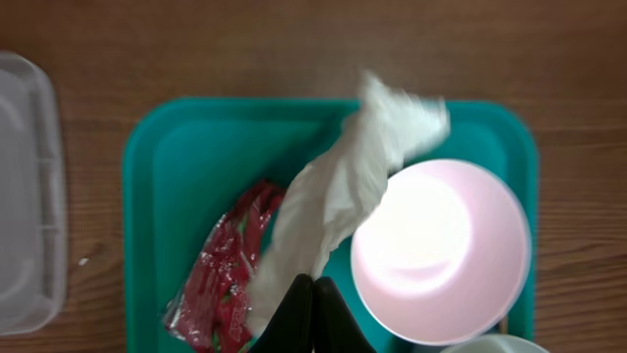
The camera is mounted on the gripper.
### Distance of point x=86, y=57 from the lens?
22.7 centimeters.

### Please report the distance between the lens and point x=168, y=81.
23.2 centimeters.

### Checking: how far is point x=32, y=203 from my camera right now?
22.5 centimeters.

